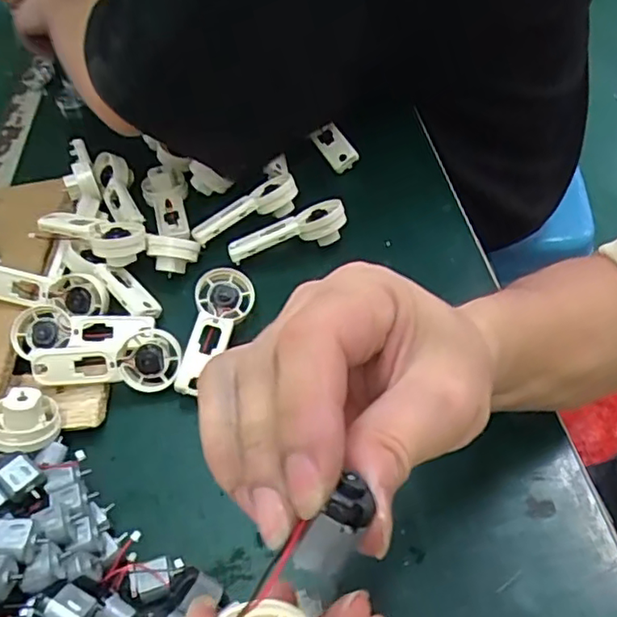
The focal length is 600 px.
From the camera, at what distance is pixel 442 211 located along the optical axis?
494mm

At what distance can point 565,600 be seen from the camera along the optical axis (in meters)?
0.298

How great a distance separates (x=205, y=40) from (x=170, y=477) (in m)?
0.278

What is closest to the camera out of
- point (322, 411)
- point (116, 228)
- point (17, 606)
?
point (322, 411)

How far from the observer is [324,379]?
15.2cm

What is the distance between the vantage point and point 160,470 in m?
0.363

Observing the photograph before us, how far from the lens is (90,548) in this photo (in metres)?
0.305

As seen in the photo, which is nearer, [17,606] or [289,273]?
[17,606]

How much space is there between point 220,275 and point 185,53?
149 mm

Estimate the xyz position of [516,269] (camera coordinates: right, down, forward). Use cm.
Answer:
(28.9, -5.4, 83.4)

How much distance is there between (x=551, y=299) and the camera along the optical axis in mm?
324

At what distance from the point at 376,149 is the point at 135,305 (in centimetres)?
25.2

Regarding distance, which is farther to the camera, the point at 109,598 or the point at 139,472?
the point at 139,472

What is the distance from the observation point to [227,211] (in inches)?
18.85

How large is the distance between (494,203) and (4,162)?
528 millimetres

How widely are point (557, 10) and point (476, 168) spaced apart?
16.1 cm

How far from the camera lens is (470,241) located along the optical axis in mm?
469

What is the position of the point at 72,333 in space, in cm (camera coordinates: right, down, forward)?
(-16.2, 1.7, 41.1)

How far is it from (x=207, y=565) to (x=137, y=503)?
0.058m

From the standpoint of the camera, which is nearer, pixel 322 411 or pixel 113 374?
pixel 322 411

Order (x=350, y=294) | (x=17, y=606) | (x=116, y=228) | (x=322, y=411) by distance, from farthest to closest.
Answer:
(x=116, y=228)
(x=17, y=606)
(x=350, y=294)
(x=322, y=411)

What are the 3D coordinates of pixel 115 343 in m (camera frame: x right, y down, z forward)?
(-0.133, 0.024, 0.415)

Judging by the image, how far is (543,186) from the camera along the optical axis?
0.727m
